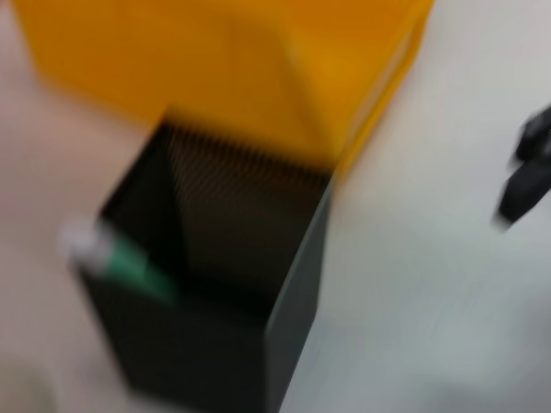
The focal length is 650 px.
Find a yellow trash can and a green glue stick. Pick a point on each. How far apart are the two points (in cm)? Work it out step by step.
Yellow trash can: at (294, 76), depth ≈ 29.6 cm
Green glue stick: at (101, 251), depth ≈ 21.2 cm
Difference in the image plane ≈ 9.8 cm
Depth difference = 29.6 - 21.2 = 8.4 cm
Straight-line distance = √(difference in the image plane² + depth difference²) = √(9.8² + 8.4²) = 12.9 cm
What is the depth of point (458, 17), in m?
0.46
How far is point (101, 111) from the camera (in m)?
0.39
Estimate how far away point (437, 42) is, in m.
0.45
